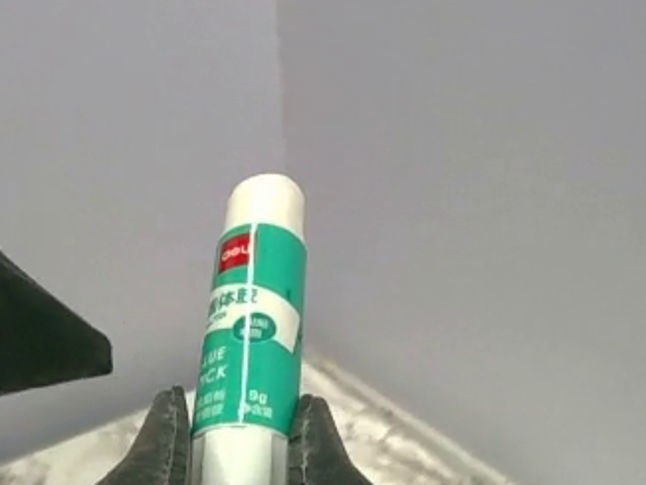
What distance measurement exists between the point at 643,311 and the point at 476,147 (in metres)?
0.191

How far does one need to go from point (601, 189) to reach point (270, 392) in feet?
1.625

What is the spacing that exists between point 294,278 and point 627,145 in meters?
0.460

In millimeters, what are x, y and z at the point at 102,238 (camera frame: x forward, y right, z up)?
(778, -223, 3)

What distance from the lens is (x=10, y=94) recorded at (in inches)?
26.87

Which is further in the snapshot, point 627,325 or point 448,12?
point 448,12

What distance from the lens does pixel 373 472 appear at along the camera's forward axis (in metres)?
0.726

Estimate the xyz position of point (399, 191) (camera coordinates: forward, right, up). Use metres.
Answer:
(0.753, 0.072, 0.048)

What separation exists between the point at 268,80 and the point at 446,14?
9.73 inches

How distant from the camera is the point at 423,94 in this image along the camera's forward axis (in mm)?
700

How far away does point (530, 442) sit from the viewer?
689 mm

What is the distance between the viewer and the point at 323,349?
3.034ft

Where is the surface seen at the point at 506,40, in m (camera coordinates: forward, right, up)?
(0.618, 0.140, 0.154)

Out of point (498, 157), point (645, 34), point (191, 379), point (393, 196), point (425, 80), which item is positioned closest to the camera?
point (645, 34)

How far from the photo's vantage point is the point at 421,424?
797mm

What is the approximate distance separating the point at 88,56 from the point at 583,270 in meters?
0.470

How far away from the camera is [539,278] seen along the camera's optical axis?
0.640m

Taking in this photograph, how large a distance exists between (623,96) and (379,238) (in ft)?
0.992

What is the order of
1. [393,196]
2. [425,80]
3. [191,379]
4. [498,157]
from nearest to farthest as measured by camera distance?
[498,157], [425,80], [393,196], [191,379]

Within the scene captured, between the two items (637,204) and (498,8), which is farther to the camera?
(498,8)

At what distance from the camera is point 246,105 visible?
2.751 feet

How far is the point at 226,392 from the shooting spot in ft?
0.433
